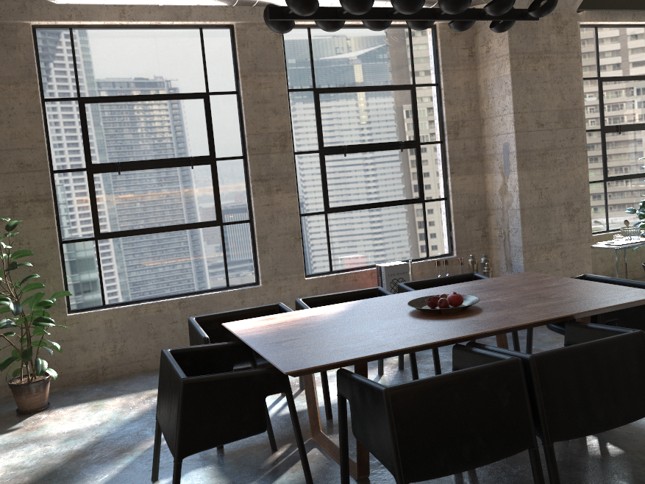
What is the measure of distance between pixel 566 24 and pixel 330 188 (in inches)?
121

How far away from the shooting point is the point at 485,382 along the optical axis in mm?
2851

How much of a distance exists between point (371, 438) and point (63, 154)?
416 cm

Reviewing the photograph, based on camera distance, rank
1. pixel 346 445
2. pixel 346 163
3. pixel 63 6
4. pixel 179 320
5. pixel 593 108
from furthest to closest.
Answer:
1. pixel 593 108
2. pixel 346 163
3. pixel 179 320
4. pixel 63 6
5. pixel 346 445

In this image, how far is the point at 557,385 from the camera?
297 cm

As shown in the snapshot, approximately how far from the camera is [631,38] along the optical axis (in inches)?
317

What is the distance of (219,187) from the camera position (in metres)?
6.28

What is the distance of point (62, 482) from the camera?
3814 millimetres

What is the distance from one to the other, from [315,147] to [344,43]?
113 centimetres

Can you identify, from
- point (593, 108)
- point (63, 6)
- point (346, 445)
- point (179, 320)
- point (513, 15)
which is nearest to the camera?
point (346, 445)

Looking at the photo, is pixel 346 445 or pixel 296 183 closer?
pixel 346 445

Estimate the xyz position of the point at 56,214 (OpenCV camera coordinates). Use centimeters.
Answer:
(-233, -24, 574)

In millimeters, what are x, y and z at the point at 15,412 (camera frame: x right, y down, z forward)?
(-2428, 1347, 5196)

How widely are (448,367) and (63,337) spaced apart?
334cm

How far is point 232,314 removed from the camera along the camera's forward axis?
4.66 m

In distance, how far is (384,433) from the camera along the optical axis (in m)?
2.73

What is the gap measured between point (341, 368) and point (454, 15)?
7.34 ft

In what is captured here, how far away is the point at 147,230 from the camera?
604 cm

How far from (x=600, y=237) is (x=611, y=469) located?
5127mm

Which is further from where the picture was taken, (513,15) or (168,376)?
(513,15)

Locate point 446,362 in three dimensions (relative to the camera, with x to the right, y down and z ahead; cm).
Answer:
(103, 100, 545)

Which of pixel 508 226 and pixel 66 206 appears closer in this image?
pixel 66 206

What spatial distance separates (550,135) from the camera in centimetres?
689
